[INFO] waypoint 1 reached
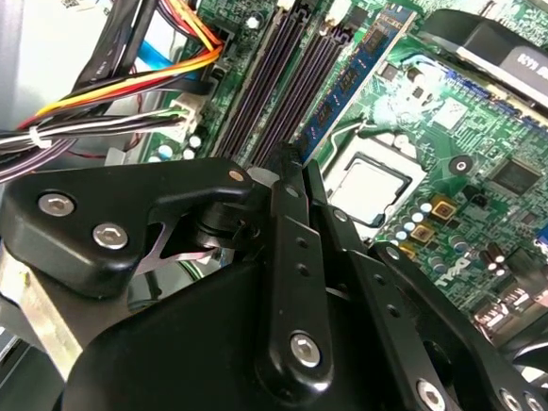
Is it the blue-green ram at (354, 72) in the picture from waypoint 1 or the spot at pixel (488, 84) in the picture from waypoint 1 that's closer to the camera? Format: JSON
{"result": "spot at pixel (488, 84) in the picture from waypoint 1"}

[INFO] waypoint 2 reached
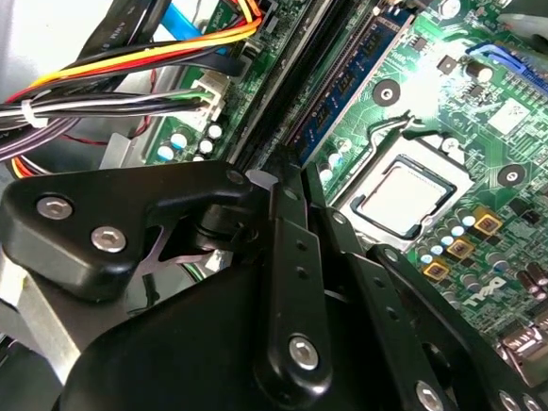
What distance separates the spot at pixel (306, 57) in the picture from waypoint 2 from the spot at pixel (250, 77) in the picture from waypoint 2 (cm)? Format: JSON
{"result_cm": 2.6}

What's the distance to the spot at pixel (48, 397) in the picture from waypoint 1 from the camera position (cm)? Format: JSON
{"result_cm": 22.8}

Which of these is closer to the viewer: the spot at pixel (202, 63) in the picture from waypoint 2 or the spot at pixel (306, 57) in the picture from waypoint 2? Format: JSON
{"result": "spot at pixel (202, 63) in the picture from waypoint 2"}

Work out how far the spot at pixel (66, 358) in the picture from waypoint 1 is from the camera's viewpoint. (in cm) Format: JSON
{"result_cm": 6.6}

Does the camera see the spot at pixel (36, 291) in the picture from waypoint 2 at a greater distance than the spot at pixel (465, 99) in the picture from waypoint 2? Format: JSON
{"result": false}

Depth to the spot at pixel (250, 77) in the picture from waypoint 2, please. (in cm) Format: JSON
{"result_cm": 16.1}

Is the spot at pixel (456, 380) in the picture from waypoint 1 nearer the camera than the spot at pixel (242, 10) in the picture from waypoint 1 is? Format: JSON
{"result": true}

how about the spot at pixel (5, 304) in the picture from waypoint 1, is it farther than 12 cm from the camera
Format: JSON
{"result": false}

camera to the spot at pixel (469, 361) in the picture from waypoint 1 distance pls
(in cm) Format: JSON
{"result_cm": 9.2}

